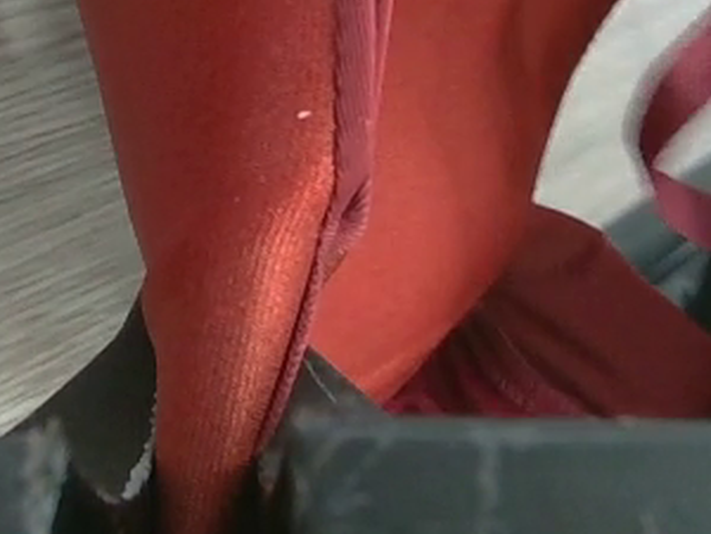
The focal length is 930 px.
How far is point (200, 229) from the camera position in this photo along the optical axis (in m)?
0.075

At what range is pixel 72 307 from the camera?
0.759 feet

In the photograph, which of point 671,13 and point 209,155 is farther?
point 671,13

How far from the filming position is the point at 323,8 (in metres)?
0.073

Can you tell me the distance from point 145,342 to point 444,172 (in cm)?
7.9

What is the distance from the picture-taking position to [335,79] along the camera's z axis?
0.239 feet

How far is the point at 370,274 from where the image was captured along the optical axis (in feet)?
0.541

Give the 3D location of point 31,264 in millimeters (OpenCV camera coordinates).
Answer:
(-80, 0, 224)

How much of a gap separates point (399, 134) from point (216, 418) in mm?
89

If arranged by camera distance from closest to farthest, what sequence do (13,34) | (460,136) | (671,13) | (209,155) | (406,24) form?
(209,155)
(406,24)
(460,136)
(13,34)
(671,13)

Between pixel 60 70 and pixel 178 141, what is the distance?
0.169m

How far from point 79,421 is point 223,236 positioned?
0.080 ft

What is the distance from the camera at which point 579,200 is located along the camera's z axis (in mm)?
382

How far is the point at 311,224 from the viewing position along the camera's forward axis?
0.074 m

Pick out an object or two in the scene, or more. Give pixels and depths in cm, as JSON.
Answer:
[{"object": "dark red padded fabric bra", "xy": [257, 77], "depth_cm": 7.4}]

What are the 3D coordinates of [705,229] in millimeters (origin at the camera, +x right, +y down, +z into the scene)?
(69, -8, 194)

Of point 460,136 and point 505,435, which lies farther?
point 460,136

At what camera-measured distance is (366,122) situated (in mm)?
74
